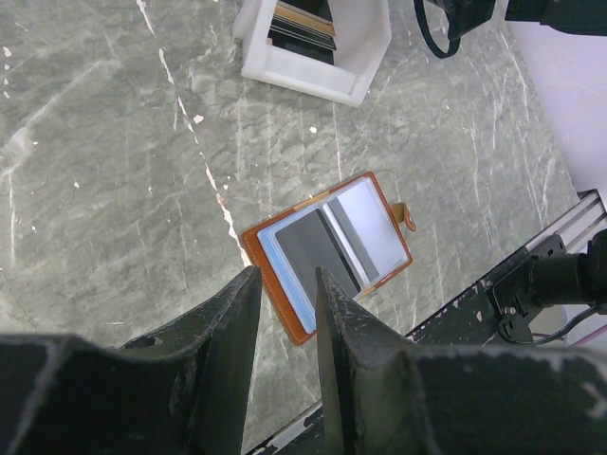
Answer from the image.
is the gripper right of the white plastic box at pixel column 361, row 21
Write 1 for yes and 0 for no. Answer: 0
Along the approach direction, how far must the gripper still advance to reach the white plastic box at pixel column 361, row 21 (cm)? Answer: 29.9cm
